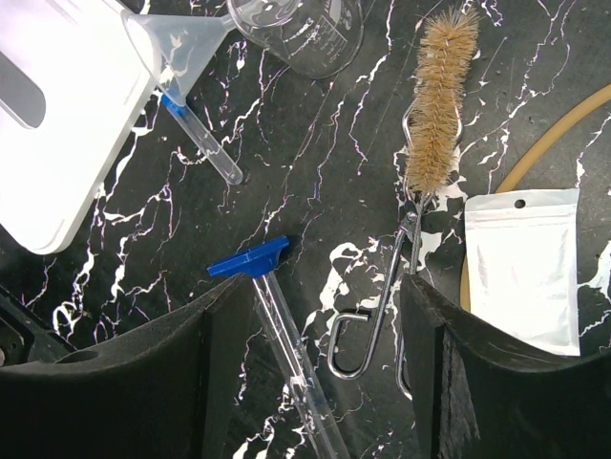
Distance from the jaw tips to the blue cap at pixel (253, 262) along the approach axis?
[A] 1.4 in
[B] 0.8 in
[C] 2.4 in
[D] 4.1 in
C
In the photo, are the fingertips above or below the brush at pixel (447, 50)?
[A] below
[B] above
A
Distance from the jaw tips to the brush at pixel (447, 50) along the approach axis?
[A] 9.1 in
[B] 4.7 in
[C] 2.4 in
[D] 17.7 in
B
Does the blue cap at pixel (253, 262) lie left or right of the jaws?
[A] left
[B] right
A
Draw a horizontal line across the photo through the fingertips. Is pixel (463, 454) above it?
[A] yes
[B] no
B
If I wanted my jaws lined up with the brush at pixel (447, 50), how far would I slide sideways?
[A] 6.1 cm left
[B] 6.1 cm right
B
